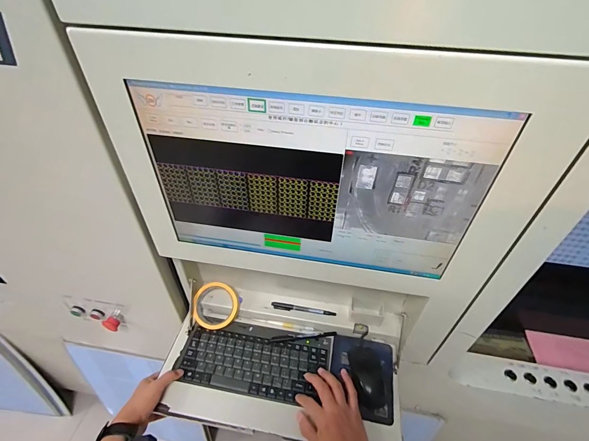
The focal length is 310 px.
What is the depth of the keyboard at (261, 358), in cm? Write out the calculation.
Opposite edges: (185, 343), (326, 368)
Actual span across the line of sight ≈ 28.9 cm
Apparent span = √((326 − 185)² + (368 − 343)²) = 143 px
Distance = focal length × actual span / apparent span = 310 × 28.9 / 143 = 62.7 cm
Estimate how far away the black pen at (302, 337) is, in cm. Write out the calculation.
Opposite edges: (267, 340), (336, 334)
Actual span across the line of sight ≈ 14.5 cm
Apparent span = √((336 − 267)² + (340 − 334)²) = 69 px
Distance = focal length × actual span / apparent span = 310 × 14.5 / 69 = 65.1 cm
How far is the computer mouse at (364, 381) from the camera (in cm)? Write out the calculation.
Opposite edges: (362, 345), (370, 409)
Actual span across the line of sight ≈ 12.2 cm
Apparent span = √((370 − 362)² + (409 − 345)²) = 64 px
Distance = focal length × actual span / apparent span = 310 × 12.2 / 64 = 59.1 cm
